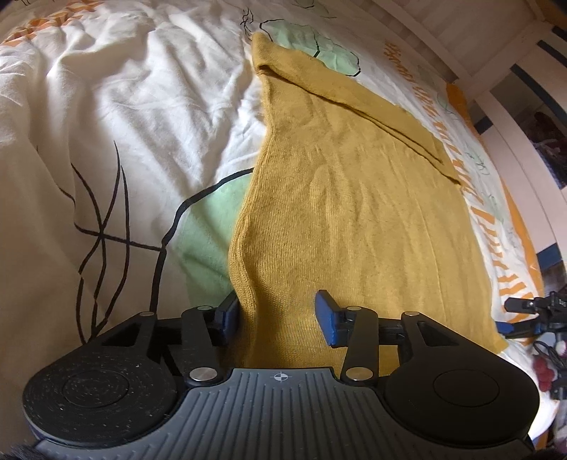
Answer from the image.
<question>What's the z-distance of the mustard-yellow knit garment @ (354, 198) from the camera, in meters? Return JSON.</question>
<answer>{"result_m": 0.224}</answer>
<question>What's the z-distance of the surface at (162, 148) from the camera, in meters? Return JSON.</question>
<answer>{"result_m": 0.155}</answer>
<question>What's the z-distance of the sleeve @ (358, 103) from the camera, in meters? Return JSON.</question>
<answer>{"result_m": 0.335}</answer>
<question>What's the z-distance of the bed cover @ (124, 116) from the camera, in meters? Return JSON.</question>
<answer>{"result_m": 0.148}</answer>
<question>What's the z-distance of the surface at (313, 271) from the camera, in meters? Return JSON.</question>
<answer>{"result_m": 0.169}</answer>
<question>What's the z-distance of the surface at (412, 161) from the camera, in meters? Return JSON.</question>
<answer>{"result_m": 0.340}</answer>
